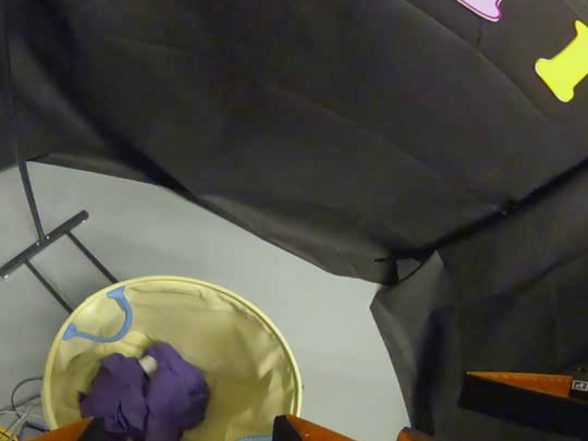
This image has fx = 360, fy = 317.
1. Camera-to-point (449, 228) range, in m? Number only.
0.922
2. I'd like to know how much farther point (274, 197) is than point (166, 44) from where the camera is. Report lengths in m. Number only.
0.329
3. Which is nearer to us in this shot, point (223, 44) or point (339, 262)?
point (223, 44)
4. Work out how far point (60, 173) is from the camera's viewpoint. Report lengths in m. Number only.
0.884
5. Estimate the distance from the camera to point (182, 53). Report lengths in m. Number only.
0.600
